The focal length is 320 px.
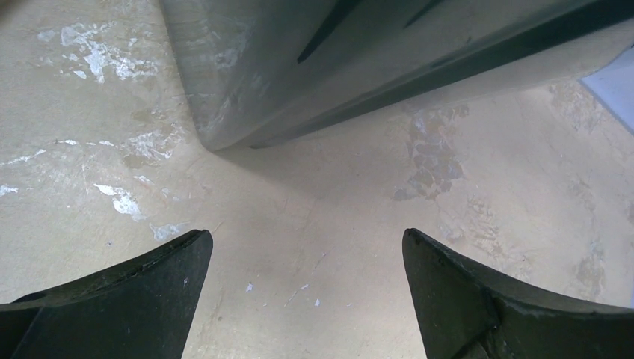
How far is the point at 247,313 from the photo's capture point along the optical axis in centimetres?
29.1

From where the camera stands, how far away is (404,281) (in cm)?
36.7

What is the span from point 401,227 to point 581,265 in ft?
1.253

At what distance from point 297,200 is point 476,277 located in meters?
0.238

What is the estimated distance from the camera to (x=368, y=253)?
348mm

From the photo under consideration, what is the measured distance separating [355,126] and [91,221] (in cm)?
25.4

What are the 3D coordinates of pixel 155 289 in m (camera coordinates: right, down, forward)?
(-0.051, 0.033, 0.099)

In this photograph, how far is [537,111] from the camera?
0.492 m

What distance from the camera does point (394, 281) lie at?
362 millimetres

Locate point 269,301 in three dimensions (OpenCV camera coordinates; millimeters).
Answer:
(-48, 110, 300)

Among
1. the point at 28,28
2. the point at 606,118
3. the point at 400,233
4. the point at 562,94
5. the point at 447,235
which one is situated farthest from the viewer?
the point at 606,118

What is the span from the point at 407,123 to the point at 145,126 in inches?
10.76

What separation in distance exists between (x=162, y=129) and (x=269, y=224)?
0.407 ft

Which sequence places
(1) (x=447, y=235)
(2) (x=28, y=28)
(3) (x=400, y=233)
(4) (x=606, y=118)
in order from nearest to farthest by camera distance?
(2) (x=28, y=28)
(3) (x=400, y=233)
(1) (x=447, y=235)
(4) (x=606, y=118)

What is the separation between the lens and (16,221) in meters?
0.224

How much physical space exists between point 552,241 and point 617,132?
285mm

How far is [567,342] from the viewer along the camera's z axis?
51 millimetres

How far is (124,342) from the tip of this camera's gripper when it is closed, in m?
0.081

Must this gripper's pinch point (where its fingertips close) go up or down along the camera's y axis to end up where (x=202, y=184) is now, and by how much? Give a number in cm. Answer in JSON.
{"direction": "up", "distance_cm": 2.3}

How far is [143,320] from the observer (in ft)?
0.304

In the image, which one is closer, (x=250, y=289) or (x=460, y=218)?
(x=250, y=289)

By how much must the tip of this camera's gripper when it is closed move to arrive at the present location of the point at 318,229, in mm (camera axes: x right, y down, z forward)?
(5, 23, 176)

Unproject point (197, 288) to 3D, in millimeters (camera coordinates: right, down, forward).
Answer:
(-51, 43, 132)

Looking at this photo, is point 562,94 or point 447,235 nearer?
point 447,235

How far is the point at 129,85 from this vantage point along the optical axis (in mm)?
258

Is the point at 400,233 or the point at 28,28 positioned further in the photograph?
the point at 400,233

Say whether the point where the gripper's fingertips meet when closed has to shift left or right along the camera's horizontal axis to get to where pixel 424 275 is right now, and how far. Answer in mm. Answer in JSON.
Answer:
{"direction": "right", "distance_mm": 45}
